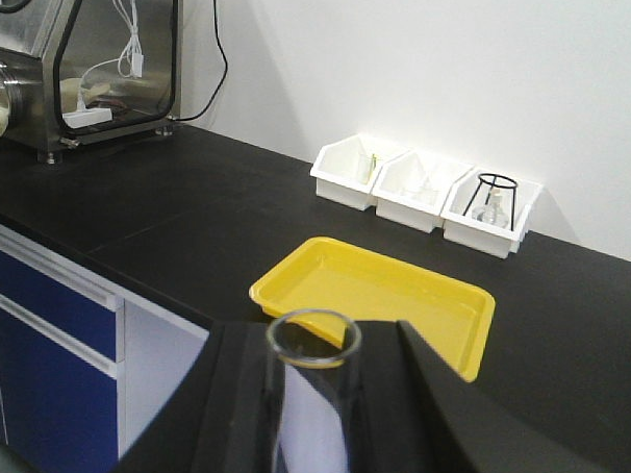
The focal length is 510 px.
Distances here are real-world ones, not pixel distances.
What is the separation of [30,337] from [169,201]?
389 mm

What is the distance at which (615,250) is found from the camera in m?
1.154

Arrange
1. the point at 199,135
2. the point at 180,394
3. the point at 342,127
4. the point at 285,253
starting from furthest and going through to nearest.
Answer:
the point at 199,135
the point at 342,127
the point at 285,253
the point at 180,394

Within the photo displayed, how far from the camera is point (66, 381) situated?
41.15 inches

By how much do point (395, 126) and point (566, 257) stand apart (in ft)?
1.645

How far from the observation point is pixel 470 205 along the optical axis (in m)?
1.117

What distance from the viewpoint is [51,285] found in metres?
0.953

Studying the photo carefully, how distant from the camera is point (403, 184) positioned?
1.266 meters

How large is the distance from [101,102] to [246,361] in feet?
4.473

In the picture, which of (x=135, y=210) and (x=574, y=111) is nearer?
(x=135, y=210)

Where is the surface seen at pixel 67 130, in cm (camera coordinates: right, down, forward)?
(-56.4, -24.1, 116.5)

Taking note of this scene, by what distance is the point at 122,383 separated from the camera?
95.6 cm

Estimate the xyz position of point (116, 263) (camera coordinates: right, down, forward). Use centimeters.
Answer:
(-32.7, 4.4, 84.6)

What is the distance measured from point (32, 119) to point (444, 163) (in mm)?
948

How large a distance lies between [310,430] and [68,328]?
3.290 ft

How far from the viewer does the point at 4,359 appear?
3.767 feet

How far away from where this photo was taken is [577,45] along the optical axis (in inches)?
41.77

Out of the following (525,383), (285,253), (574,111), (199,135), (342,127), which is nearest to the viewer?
(525,383)

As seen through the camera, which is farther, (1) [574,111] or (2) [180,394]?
(1) [574,111]

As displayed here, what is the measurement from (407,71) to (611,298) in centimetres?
66.5

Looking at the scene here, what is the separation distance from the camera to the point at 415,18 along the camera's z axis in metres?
1.193

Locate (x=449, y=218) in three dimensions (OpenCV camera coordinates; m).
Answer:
(0.276, -0.038, 1.068)

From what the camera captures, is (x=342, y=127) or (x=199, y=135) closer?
(x=342, y=127)
